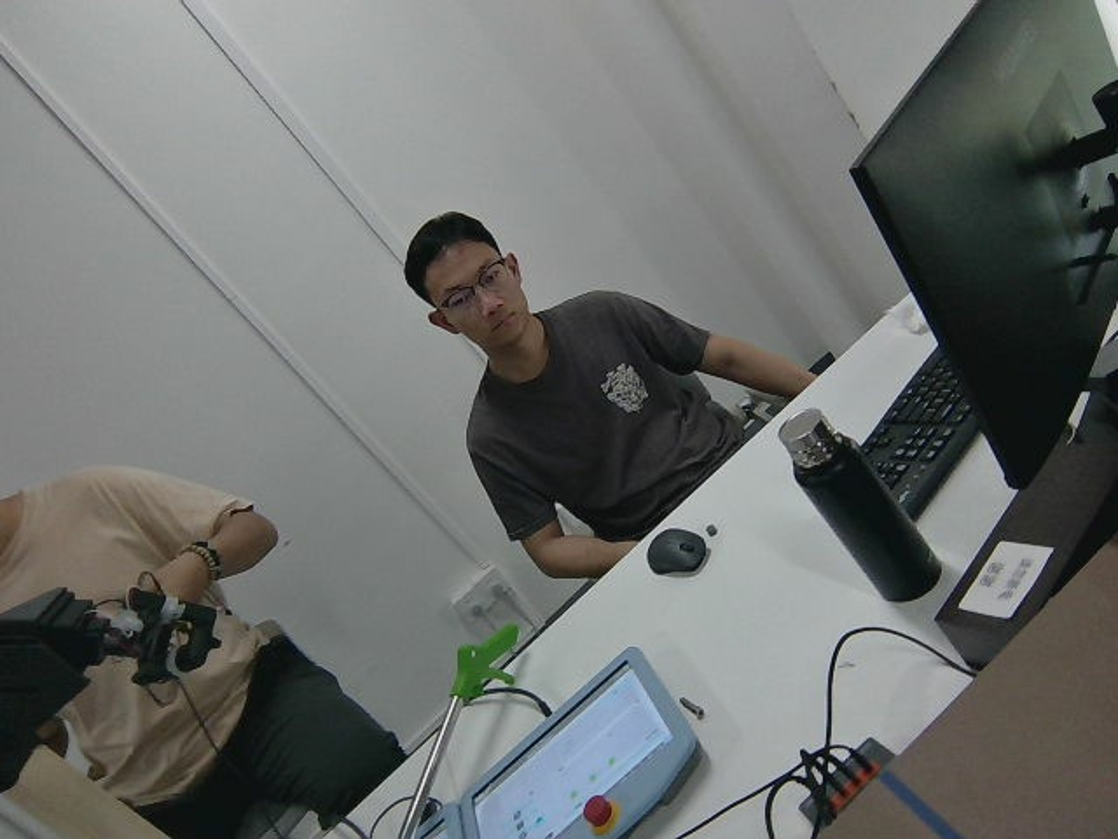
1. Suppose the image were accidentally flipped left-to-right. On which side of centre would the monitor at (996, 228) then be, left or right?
left
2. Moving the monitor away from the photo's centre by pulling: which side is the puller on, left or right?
right
